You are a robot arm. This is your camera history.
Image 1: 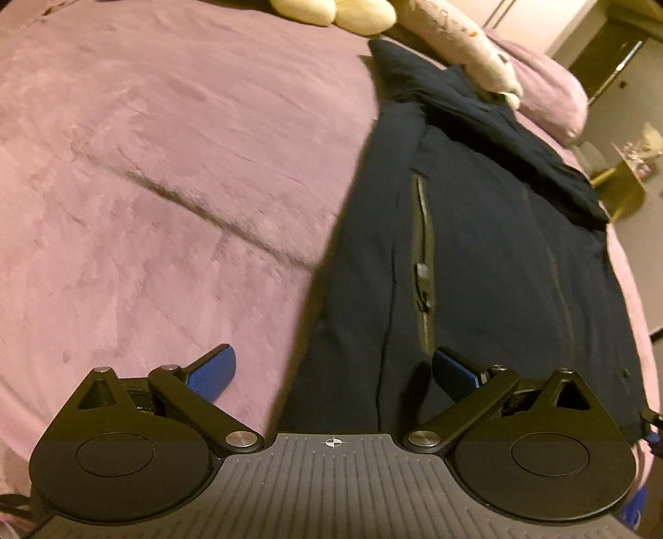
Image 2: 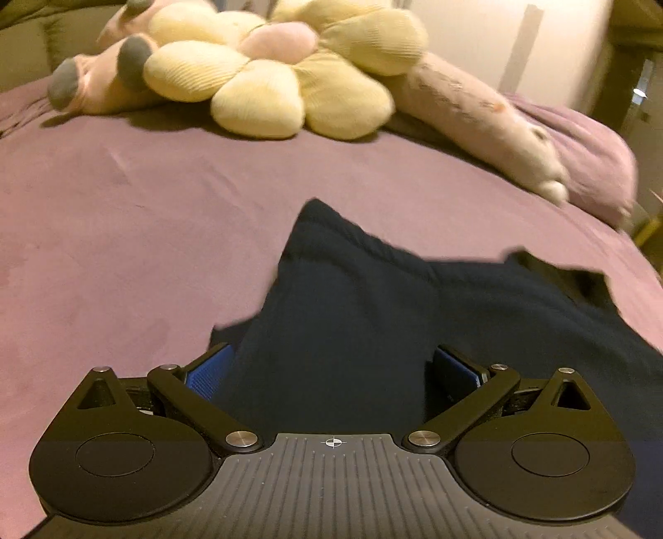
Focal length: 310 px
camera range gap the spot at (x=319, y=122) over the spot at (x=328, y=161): 67 mm
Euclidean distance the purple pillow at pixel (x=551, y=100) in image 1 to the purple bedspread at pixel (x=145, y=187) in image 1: 1109 mm
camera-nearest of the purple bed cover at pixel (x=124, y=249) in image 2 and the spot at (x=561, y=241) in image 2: the purple bed cover at pixel (x=124, y=249) in image 2
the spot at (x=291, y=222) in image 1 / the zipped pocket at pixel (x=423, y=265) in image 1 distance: 89 mm
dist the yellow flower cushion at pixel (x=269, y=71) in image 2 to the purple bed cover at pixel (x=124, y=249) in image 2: 371 mm
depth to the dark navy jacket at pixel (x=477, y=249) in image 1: 226 mm
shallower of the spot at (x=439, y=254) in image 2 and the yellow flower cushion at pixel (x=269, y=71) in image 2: the spot at (x=439, y=254) in image 2
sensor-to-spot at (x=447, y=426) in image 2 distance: 66 mm
